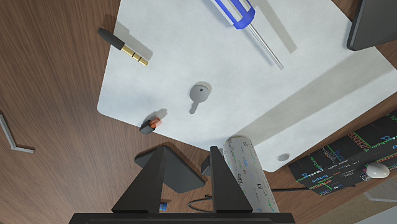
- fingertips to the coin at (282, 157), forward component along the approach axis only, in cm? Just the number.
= 9.8
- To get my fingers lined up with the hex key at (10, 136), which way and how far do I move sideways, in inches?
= left 11.3
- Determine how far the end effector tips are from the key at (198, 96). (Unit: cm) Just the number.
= 9.2
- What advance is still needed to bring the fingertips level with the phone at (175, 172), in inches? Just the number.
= 3.3
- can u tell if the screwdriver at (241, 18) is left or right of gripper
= right
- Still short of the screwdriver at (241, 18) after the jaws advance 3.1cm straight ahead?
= Yes
